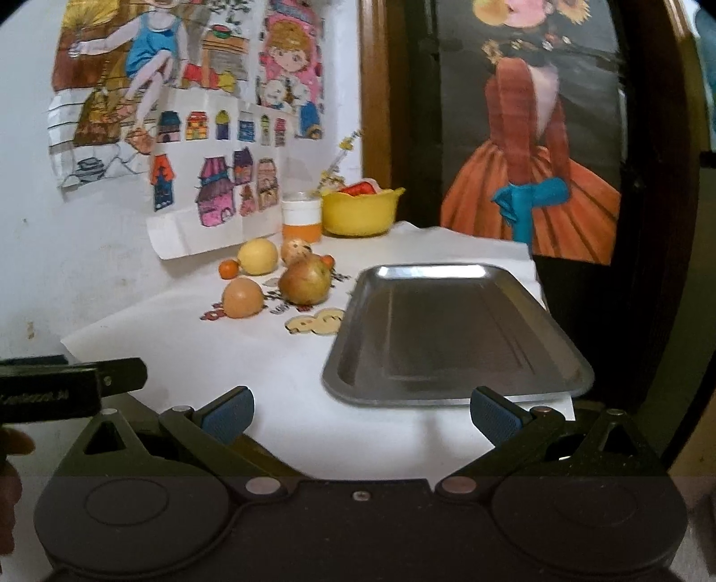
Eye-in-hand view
> I want to know how far point (284, 569) is from the camera.
a) 5.5 centimetres b) 2.3 centimetres c) 8.5 centimetres d) 3.6 centimetres
d
> Verify: point (449, 504) has smaller depth from the camera than point (580, 369).
a) No b) Yes
b
> Which has the lower depth value, point (539, 314) or point (383, 199)?
a) point (539, 314) b) point (383, 199)
a
> For this image, determine the depth of point (286, 162).
a) 121.5 centimetres b) 65.6 centimetres
b
> What's the distance to point (98, 341) from the camera position?
a) 43.6 centimetres b) 13.0 centimetres c) 29.2 centimetres d) 19.5 centimetres
c
> How far are point (539, 314) and point (383, 199) from each other?
a) 10.4 centimetres b) 21.9 centimetres c) 46.2 centimetres d) 97.4 centimetres
c
